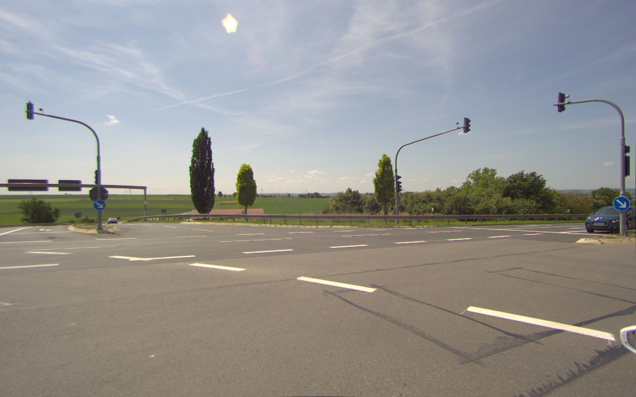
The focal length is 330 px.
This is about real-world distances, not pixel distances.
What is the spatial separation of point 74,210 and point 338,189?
28.7 metres

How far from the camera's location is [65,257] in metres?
8.40

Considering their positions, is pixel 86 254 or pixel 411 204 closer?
pixel 86 254

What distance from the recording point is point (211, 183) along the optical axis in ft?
136

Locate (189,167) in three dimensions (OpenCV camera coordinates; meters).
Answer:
(-16.27, -4.02, 40.47)

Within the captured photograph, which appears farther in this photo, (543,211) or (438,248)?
(543,211)

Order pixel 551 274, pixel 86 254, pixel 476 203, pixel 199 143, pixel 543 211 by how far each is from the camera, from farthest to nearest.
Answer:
pixel 199 143 > pixel 476 203 > pixel 543 211 > pixel 86 254 > pixel 551 274

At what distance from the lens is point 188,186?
41.3m

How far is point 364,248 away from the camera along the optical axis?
1047cm

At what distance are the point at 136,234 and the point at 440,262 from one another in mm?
13967

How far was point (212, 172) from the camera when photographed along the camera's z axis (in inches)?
1649

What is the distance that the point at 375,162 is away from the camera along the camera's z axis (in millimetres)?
29598

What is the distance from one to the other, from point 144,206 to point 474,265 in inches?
2033

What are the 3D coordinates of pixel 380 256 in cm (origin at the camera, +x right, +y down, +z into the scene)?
(162, 144, 875)

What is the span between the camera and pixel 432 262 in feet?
26.0

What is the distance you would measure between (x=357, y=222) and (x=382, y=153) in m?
8.06

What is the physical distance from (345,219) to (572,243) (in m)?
17.6

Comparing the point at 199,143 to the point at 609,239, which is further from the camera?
the point at 199,143

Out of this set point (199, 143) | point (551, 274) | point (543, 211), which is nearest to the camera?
point (551, 274)

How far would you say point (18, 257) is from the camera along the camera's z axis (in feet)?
27.8

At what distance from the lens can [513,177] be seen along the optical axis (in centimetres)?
3883

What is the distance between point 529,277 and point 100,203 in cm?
2059

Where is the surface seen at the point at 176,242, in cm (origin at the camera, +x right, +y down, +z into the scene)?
(-517, 144, 1172)
